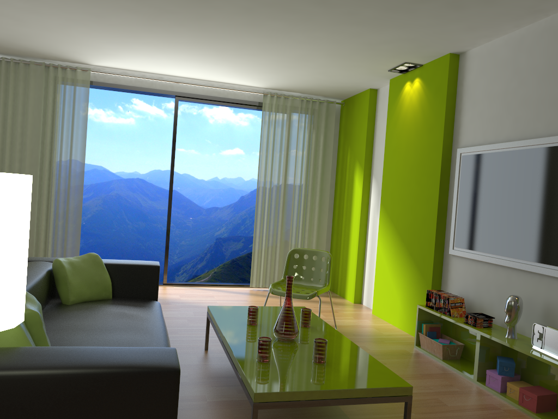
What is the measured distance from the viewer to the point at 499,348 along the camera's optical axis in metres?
3.51

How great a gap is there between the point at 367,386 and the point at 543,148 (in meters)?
2.14

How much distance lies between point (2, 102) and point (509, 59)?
17.2 ft

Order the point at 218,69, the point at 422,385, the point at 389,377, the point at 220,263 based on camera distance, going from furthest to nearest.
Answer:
the point at 220,263 → the point at 218,69 → the point at 422,385 → the point at 389,377

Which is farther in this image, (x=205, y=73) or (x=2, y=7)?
(x=205, y=73)

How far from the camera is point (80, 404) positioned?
1.57 metres

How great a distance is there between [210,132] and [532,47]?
960 cm

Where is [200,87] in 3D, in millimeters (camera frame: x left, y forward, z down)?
(1005, 6214, -1573)

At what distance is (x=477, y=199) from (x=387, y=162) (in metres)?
1.49

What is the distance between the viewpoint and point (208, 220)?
12461 mm

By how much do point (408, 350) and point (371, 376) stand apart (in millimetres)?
1824

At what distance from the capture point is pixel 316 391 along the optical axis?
2.26 m

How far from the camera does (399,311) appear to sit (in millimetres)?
4890

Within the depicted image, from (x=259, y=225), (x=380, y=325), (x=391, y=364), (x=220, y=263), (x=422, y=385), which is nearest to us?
(x=422, y=385)

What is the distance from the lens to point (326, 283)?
4.49m

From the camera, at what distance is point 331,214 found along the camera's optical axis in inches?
267

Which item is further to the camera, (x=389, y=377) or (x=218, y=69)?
(x=218, y=69)

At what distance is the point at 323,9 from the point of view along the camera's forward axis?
3.56 metres

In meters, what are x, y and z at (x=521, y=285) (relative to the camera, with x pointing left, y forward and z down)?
(-1.75, 3.49, 0.55)

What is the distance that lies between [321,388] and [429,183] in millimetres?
2765

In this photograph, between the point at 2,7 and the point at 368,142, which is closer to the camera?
the point at 2,7

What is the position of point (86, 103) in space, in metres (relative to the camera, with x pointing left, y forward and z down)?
(2.28, 5.73, -1.26)

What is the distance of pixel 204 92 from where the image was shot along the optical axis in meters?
6.23
